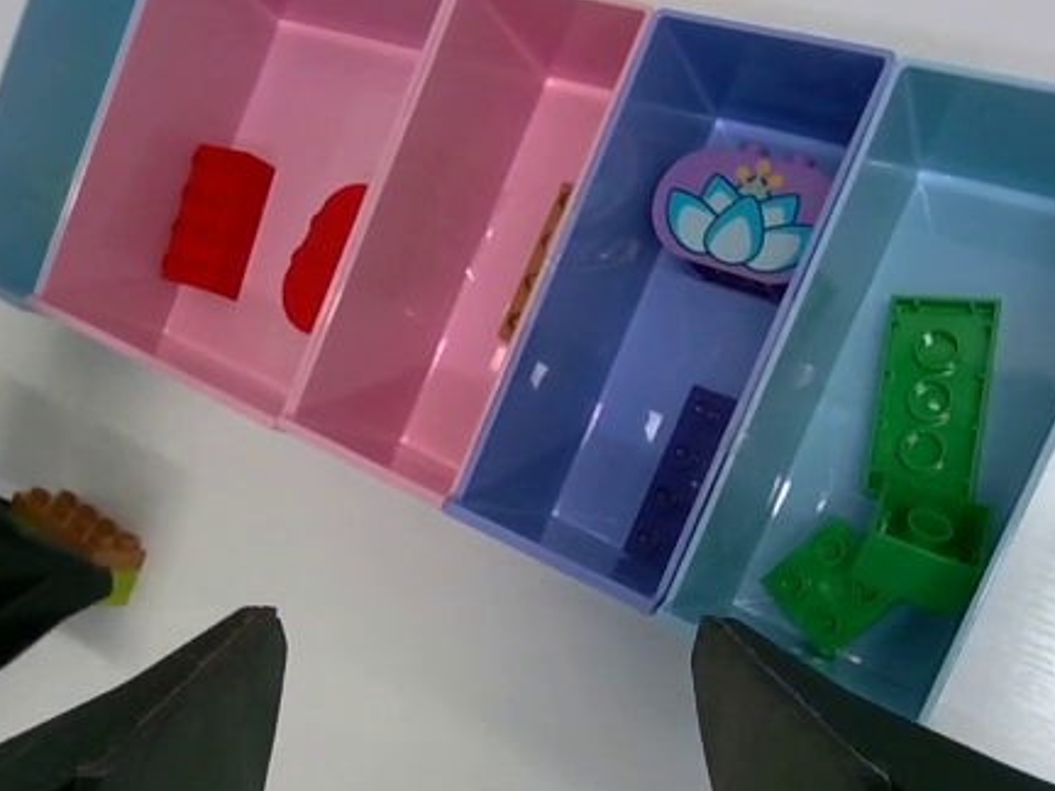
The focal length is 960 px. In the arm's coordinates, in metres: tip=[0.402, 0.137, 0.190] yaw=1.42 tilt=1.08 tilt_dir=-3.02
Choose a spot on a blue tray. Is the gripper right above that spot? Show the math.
Blue tray: pixel (1014, 194)
Spot straight below the gripper: (755, 646)
Gap right in the picture ≈ 0.090 m
Gap up in the picture ≈ 0.140 m
Picture right, in the arm's axes = (cos(yaw), sin(yaw)) = (cos(1.42), sin(1.42)) = (0.150, 0.989)
Picture up, in the arm's axes = (-sin(yaw), cos(yaw)) = (-0.989, 0.150)
Move = gap right · picture right + gap up · picture up = 0.090 · (0.150, 0.989) + 0.140 · (-0.989, 0.150) = (-0.125, 0.110) m
New position = tip + move = (0.402, 0.137) + (-0.125, 0.110) = (0.277, 0.247) m
Length of the move = √((-0.125)² + 0.110²) = 0.167 m
Lined up (within 0.02 m)? 0.167 ≥ 0.02, so no
